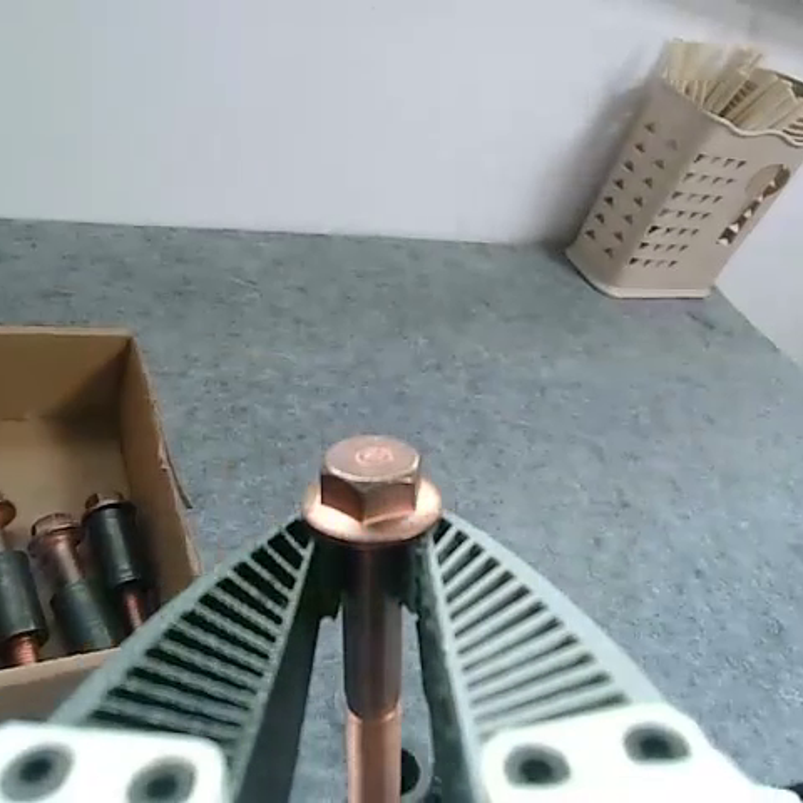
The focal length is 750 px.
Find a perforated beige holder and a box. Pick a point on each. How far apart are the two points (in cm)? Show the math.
Perforated beige holder: at (693, 183), depth ~ 60.9 cm
Box: at (35, 414), depth ~ 32.8 cm
Offset across the image ~ 43.2 cm
Depth offset = 60.9 - 32.8 = 28.1 cm
Distance = sqrt(offset across the image**2 + depth offset**2) = sqrt(43.2**2 + 28.1**2) = 51.5 cm
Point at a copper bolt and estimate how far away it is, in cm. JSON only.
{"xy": [370, 502], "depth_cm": 11.3}
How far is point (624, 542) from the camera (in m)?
0.421
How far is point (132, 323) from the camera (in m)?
0.415
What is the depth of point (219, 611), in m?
0.101
